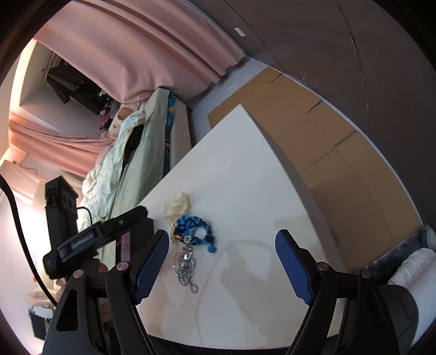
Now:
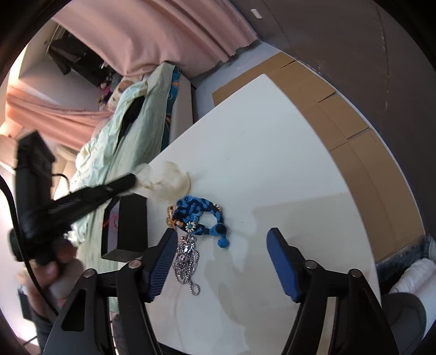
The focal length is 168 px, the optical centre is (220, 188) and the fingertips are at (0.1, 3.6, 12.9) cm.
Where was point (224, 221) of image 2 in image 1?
[212, 232]
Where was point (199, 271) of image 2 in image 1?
[197, 273]
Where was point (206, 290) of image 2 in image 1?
[202, 288]
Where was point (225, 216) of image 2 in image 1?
[213, 228]
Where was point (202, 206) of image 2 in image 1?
[195, 223]
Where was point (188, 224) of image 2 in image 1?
[185, 237]
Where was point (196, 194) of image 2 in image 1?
[193, 213]
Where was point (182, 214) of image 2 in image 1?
[181, 230]
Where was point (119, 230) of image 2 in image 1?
[131, 249]
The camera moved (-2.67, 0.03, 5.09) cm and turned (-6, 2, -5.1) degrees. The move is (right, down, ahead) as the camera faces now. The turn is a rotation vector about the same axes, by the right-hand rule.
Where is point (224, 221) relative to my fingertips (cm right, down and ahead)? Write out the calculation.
In image 1: (212, 232)
Lens distortion: small
Corrected for the turn = (212, 232) rotated by (6, -2, 5.1) degrees = (203, 213)
Shift in x = 203 - 224 = -21 px
Pixels from centre = 203 - 220 = -17 px
Depth = (focal length * move right - pixels from centre * move ahead) / shift = (168 * (-2.67) - (-17) * 5.09) / (-21) = (-448.56 - (-86.53)) / (-21) = -362.03 / (-21) = 17.2 cm
Right of the camera = (x - centre x) * depth / focal length = (224 - 220) * 17.2 / 168 = 0.4 cm
Down from the camera = (y - centre y) * depth / focal length = (221 - 188) * 17.2 / 168 = 3.4 cm
From the fingertips = (right, down, depth) - fingertips = (0.4, 3.4, 17.2) - (0.1, 3.6, 12.9) = (0.3, -0.2, 4.3) cm
Would closing now pinch that exact spot? no
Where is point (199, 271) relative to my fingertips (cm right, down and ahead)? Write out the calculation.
In image 1: (197, 273)
Lens distortion: too large to triangulate
Estimated depth ≈ 17.2 cm
Right of the camera ≈ -2.3 cm
Down from the camera ≈ 9.3 cm
From the fingertips = (right, down, depth) - fingertips = (-2.3, 9.3, 17.2) - (0.1, 3.6, 12.9) = (-2.4, 5.7, 4.3) cm
Would closing now pinch that exact spot? no
